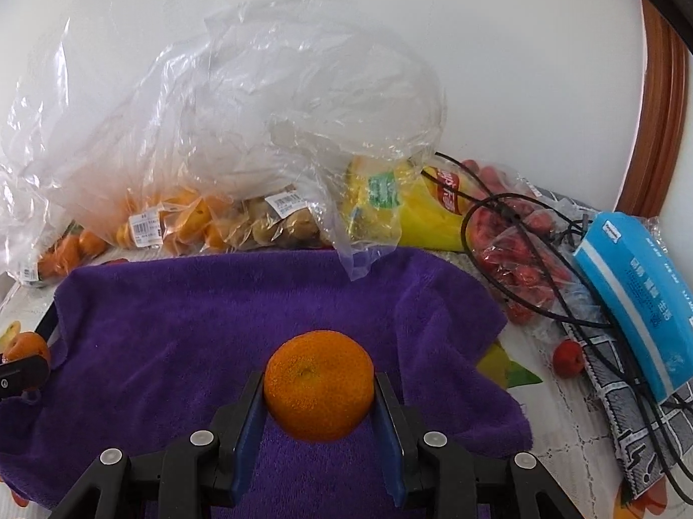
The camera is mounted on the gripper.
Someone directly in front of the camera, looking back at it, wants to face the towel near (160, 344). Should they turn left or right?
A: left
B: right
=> B
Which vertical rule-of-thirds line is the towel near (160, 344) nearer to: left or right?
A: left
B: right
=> A
